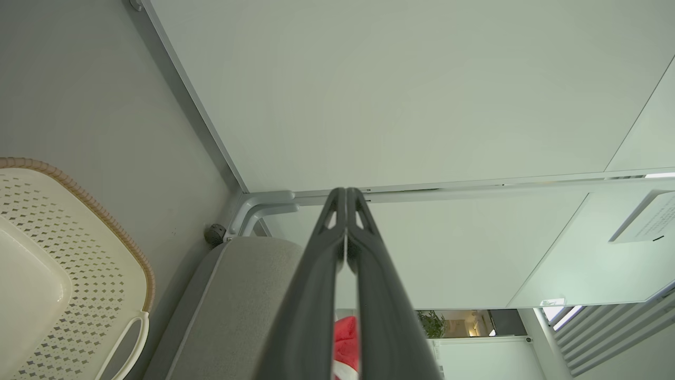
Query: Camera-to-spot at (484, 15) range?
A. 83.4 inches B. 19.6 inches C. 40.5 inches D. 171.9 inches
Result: B.
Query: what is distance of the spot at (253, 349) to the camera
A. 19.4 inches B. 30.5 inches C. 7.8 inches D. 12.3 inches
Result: A.
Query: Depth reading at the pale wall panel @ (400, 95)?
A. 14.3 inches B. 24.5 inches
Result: B.
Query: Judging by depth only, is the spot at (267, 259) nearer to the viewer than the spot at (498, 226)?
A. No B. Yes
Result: B.
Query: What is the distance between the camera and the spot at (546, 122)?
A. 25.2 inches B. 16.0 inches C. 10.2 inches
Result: A.
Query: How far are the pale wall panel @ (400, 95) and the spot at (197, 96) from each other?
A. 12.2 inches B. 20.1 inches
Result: B.
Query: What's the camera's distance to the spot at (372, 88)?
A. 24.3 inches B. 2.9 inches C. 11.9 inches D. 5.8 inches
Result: A.
